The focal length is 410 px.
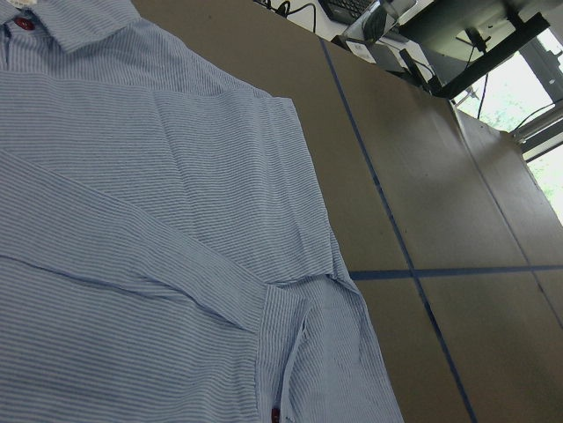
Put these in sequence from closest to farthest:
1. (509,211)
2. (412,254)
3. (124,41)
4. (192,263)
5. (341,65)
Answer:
(192,263)
(124,41)
(412,254)
(341,65)
(509,211)

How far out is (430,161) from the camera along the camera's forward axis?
26.99 inches

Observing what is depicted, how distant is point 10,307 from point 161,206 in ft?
0.395

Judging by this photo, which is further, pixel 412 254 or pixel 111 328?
pixel 412 254

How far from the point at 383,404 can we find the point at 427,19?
0.752 m

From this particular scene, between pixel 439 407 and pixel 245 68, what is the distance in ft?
1.351

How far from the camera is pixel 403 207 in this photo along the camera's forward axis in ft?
1.797

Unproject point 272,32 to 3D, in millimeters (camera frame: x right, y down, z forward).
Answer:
(-13, -244, 551)

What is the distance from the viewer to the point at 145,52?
14.63 inches

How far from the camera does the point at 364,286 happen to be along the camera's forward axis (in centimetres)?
41.4

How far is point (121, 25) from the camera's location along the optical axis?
35.2 cm

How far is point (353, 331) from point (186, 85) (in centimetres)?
27.5

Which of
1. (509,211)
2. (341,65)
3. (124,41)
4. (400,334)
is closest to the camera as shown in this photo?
(124,41)

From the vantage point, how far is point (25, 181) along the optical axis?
0.249 meters

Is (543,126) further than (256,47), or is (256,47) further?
(543,126)

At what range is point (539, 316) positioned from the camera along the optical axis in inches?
26.10

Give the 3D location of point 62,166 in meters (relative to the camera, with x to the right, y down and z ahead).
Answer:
(-0.146, -0.032, 0.272)

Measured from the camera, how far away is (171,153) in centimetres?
33.8

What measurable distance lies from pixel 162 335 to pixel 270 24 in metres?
0.458

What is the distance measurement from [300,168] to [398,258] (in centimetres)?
16.0

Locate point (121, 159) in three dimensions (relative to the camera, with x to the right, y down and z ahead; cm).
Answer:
(-11.9, -4.1, 30.5)

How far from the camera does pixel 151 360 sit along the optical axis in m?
0.237

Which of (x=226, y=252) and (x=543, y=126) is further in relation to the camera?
(x=543, y=126)
